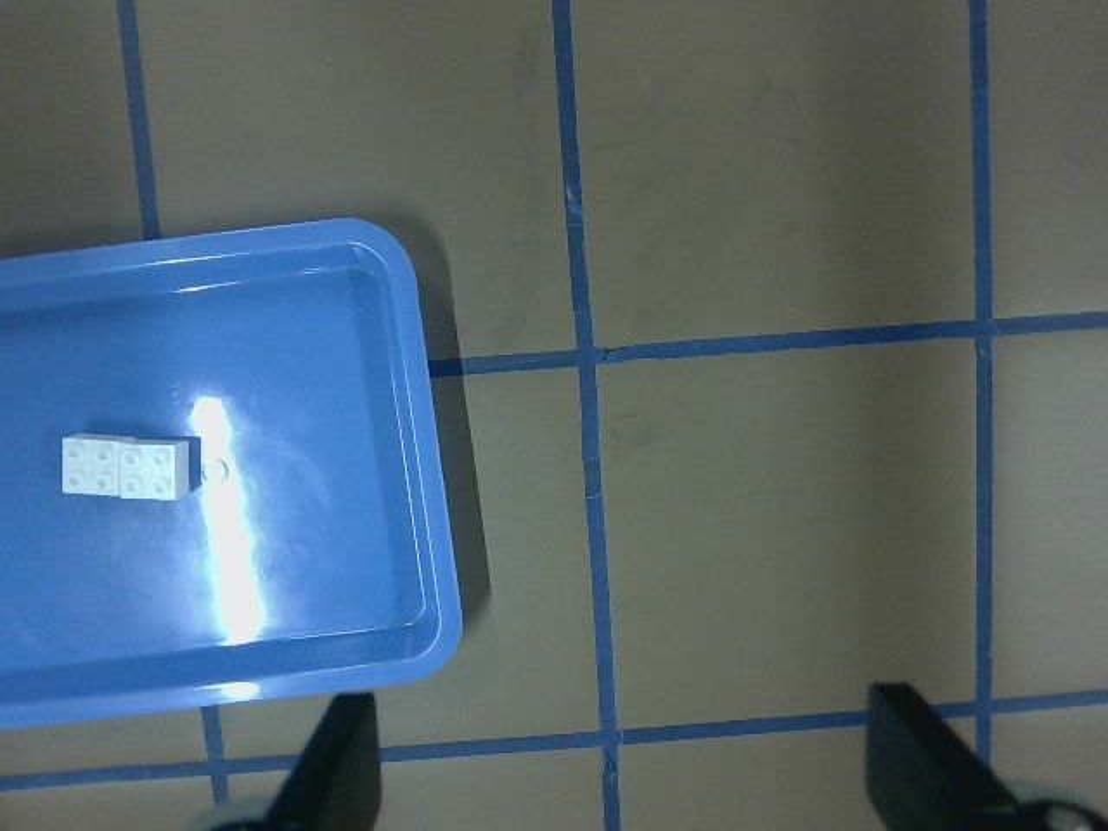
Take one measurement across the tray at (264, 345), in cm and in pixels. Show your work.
True span ≈ 26.5 cm
Endpoints: (183, 238), (233, 699)
Span in pixels = √((233 - 183)² + (699 - 238)²) = 464 px
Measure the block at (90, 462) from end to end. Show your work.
True span ≈ 3.4 cm
Endpoints: (90, 435), (90, 494)
Span in pixels = 494 - 435 = 59 px
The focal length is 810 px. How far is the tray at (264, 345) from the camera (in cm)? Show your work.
Depth = focal length · true span / span in pixels = 810 · 26.5 / 464 = 46.3 cm
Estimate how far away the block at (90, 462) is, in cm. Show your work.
Depth = focal length · true span / span in pixels = 810 · 3.4 / 59 = 46.7 cm
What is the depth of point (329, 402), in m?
0.48
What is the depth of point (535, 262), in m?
0.47
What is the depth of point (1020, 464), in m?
0.49
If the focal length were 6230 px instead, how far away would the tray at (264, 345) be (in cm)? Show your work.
Depth = focal length · true span / span in pixels = 6230 · 26.5 / 464 = 355.8 cm
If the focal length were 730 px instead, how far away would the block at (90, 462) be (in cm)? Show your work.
Depth = focal length · true span / span in pixels = 730 · 3.4 / 59 = 42.1 cm
